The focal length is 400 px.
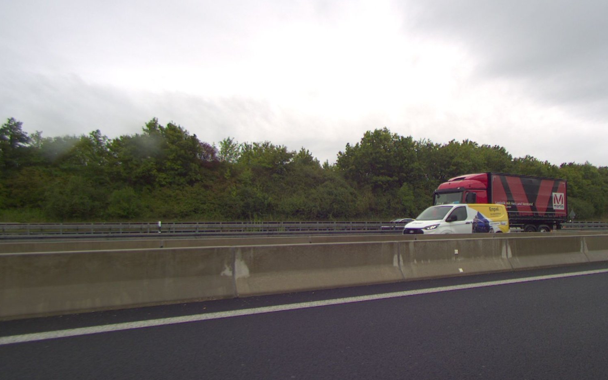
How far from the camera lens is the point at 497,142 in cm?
7637

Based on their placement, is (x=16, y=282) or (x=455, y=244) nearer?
(x=16, y=282)

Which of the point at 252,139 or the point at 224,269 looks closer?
the point at 224,269

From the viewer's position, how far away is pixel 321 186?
5328 centimetres

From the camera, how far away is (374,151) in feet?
191

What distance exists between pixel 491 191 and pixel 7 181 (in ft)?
152

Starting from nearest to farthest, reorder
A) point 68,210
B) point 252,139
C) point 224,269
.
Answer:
point 224,269 → point 68,210 → point 252,139

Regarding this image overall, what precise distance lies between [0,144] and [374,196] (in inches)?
1657

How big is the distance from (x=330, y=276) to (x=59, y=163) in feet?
153

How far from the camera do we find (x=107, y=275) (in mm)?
6058

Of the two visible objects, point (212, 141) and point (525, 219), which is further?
point (212, 141)

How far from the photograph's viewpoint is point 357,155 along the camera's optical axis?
61477mm

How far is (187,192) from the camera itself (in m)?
47.8

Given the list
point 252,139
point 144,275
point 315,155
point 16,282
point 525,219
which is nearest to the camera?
point 16,282

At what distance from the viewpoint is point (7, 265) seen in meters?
5.59

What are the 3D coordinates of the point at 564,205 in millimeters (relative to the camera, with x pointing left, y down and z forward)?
(-16998, 939, 24712)

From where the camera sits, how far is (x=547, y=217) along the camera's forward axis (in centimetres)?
2532

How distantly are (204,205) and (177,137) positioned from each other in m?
9.52

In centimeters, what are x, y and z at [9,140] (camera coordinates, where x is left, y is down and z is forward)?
(3101, -503, 4600)

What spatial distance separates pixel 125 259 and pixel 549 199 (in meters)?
25.4

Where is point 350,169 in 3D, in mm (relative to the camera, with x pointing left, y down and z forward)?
(-6719, -2776, 57750)

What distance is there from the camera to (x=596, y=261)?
10.7 m

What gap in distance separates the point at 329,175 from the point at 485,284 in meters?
49.7
